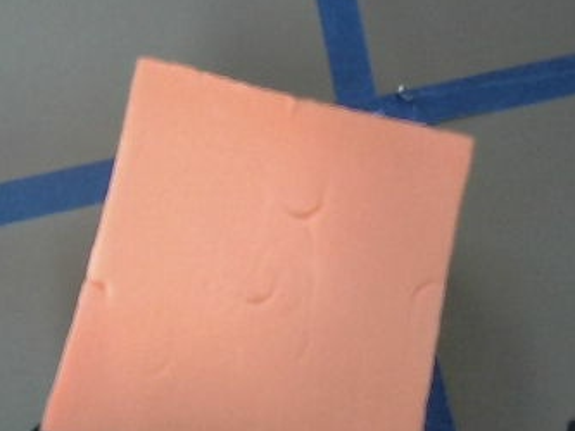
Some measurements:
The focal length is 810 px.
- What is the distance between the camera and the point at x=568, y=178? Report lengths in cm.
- 20.8 cm.
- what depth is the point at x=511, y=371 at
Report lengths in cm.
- 20.3 cm.
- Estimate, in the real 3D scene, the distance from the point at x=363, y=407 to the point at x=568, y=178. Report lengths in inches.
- 4.1 in.
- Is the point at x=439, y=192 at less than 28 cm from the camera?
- Yes.
